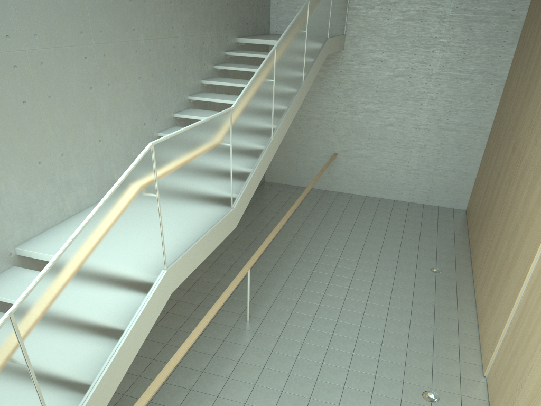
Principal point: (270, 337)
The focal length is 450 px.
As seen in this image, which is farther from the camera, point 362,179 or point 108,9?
point 362,179

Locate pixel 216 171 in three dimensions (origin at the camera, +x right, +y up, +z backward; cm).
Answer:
(-52, 162, -437)

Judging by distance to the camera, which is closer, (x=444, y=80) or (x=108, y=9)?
(x=108, y=9)

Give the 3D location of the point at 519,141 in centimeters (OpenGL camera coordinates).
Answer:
(347, 273, -626)

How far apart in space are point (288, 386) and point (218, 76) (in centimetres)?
546

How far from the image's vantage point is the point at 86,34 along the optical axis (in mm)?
4445

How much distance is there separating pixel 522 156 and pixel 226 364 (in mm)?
4697

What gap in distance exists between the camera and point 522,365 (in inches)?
166

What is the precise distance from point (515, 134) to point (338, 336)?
13.3ft

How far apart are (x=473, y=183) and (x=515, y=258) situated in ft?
17.3

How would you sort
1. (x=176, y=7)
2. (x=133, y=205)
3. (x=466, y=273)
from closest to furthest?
(x=133, y=205), (x=176, y=7), (x=466, y=273)

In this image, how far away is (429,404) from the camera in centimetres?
498

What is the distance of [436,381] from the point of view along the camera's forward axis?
5289 millimetres

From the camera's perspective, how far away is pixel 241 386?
5.08 metres

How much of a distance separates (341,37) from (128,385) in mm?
7659

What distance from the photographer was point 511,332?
4.79 m

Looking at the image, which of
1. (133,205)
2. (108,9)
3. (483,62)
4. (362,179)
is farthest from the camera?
(362,179)

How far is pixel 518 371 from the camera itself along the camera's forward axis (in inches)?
169

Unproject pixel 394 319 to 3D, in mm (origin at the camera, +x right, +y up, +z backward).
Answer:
(1742, 251, -6310)

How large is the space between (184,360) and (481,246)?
518 cm

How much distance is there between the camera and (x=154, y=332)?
19.1 ft

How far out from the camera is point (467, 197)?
9790mm

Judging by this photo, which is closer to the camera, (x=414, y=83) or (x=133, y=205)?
(x=133, y=205)
